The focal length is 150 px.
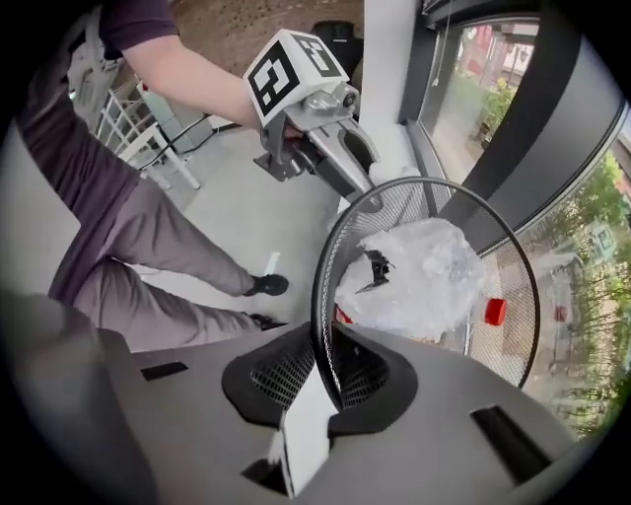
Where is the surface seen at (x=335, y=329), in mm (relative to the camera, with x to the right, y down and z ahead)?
(10, 57, 99)

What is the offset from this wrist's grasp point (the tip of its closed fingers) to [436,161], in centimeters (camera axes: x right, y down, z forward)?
(44.9, -39.6, 32.9)

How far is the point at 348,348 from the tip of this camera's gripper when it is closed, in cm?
3.5

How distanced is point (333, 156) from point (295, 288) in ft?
2.21

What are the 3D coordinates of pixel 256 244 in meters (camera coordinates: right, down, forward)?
(-0.375, -0.038, 0.828)

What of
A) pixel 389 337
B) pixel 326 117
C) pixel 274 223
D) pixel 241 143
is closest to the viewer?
pixel 389 337

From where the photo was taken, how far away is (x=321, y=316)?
101 mm

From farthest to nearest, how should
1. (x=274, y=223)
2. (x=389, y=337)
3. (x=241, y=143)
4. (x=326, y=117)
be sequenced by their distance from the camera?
(x=241, y=143) > (x=274, y=223) > (x=326, y=117) > (x=389, y=337)

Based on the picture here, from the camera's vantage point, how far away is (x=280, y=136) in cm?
11.3

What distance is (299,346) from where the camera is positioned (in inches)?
3.32

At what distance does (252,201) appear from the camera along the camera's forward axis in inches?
37.26

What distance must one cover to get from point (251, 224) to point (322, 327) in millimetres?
923

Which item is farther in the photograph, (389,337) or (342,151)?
(342,151)

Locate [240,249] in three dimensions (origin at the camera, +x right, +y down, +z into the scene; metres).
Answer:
(-0.485, -0.009, 0.827)

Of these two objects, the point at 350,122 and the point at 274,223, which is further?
the point at 274,223

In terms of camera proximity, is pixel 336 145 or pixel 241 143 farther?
pixel 241 143

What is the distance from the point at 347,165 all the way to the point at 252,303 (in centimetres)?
77.4

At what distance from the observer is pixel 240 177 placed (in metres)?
1.06

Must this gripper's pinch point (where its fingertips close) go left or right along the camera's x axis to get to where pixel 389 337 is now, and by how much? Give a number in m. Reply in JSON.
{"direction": "right", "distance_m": 0.047}

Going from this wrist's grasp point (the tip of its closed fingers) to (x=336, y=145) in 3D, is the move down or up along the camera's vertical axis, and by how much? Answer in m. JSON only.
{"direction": "up", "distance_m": 0.150}

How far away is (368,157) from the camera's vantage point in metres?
0.15

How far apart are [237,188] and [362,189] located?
1.19 metres

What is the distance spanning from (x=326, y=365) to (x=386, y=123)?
104.3 centimetres

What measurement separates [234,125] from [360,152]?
232.3cm

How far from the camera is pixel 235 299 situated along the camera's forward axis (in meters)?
0.72

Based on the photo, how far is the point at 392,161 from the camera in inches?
20.12

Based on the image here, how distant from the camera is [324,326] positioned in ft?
0.33
